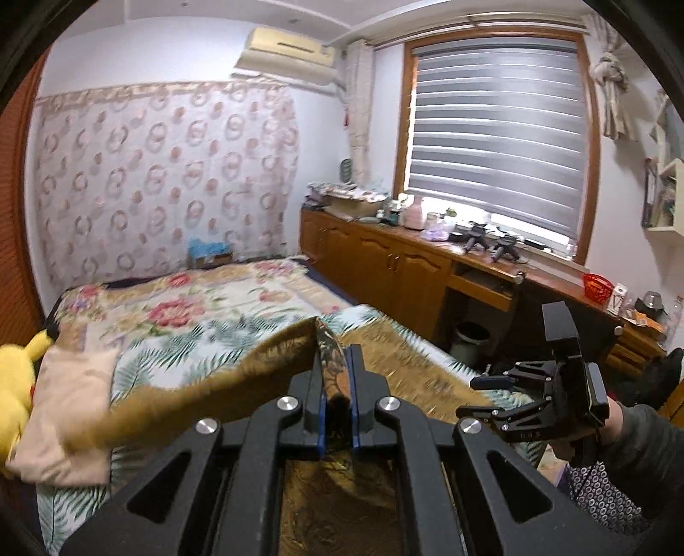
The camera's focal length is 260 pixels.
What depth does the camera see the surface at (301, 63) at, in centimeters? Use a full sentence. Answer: The surface at (301, 63) has a depth from the camera of 157.9 cm.
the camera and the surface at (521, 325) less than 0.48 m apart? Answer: No
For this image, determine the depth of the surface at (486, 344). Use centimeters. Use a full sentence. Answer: Relative to the camera, the surface at (486, 344) sits at a depth of 142.7 cm.
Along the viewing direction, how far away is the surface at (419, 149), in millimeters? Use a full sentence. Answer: The camera is separated from the surface at (419, 149) by 1798 mm.
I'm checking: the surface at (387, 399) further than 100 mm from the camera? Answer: No
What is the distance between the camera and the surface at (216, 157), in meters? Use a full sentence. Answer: The camera is separated from the surface at (216, 157) by 1.693 m.
